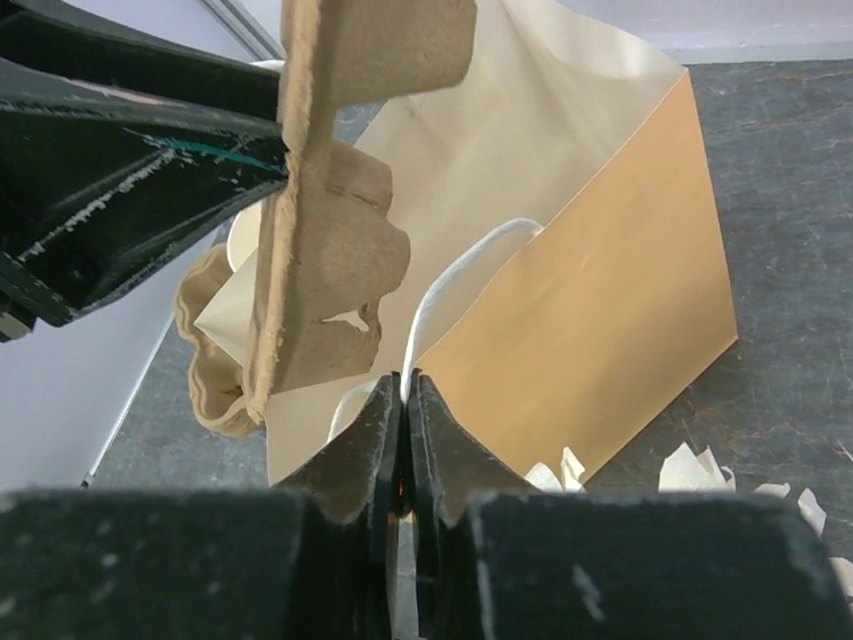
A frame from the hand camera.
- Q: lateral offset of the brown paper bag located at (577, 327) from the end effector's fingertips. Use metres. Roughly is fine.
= 0.08 right
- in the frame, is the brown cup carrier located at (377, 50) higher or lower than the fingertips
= Higher.
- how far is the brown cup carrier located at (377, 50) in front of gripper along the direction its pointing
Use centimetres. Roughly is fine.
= 4
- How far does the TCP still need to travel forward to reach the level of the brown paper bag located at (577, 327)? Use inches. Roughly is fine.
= 3
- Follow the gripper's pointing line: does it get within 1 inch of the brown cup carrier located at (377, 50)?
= No.
